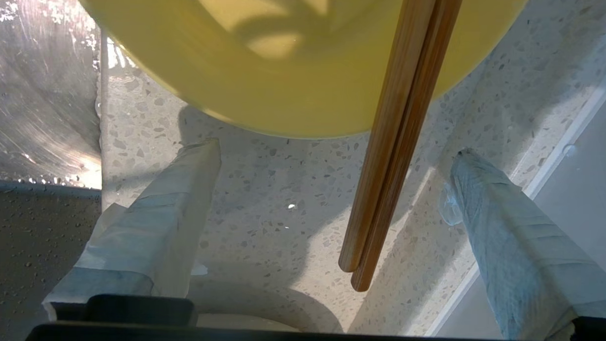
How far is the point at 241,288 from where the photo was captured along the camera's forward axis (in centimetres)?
18.8

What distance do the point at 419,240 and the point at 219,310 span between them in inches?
4.98

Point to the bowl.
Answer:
[285, 92]

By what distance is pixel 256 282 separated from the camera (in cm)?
18.8

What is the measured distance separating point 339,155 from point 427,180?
5.1cm

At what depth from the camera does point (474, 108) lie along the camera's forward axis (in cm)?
14.9

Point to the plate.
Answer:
[243,323]

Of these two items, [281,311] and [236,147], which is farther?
[281,311]

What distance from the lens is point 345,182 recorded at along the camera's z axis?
0.541 ft

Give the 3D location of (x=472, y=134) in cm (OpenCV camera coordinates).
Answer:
(8.1, -1.7, 15.0)

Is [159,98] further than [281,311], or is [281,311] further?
[281,311]

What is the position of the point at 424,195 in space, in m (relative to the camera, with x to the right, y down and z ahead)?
(0.066, 0.013, 0.170)

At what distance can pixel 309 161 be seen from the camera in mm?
156

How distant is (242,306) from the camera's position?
195 millimetres

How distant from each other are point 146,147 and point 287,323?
0.144 m

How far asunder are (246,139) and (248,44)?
0.043 meters

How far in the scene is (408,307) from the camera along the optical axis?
0.179 meters

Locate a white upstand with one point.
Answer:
(556, 166)

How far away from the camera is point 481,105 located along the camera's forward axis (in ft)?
0.479
